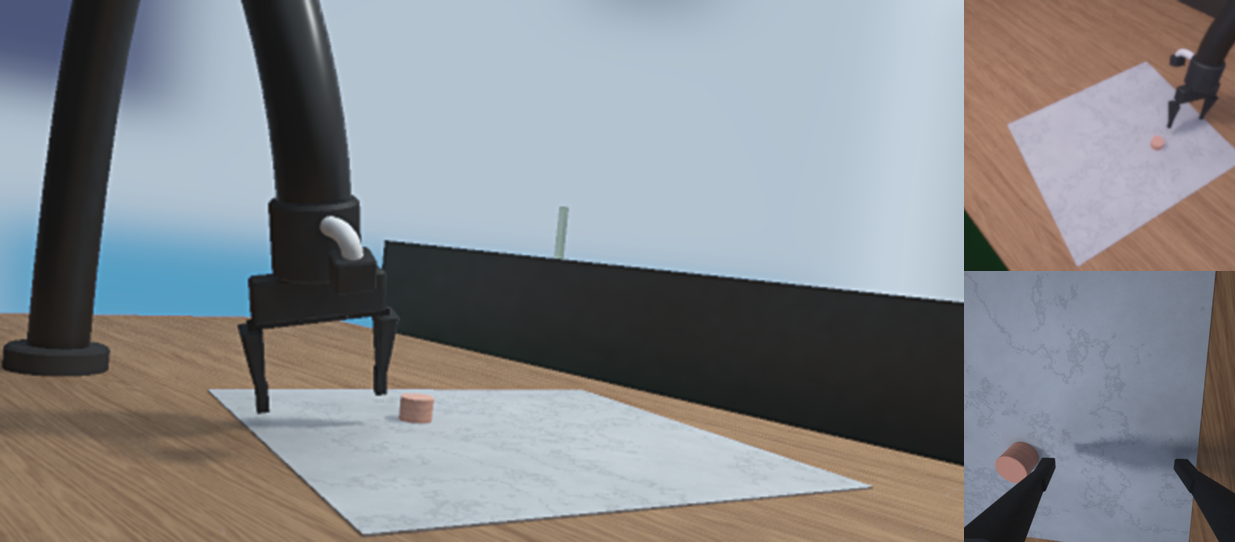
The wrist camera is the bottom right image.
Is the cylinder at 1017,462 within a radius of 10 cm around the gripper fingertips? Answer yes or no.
Yes.
